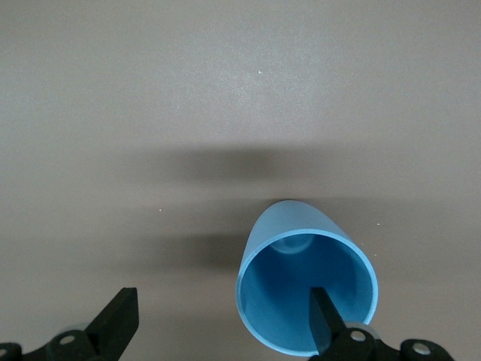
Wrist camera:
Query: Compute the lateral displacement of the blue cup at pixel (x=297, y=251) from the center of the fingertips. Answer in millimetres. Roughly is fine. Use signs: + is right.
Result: 62
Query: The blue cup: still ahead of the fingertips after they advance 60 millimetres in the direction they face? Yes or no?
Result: Yes.
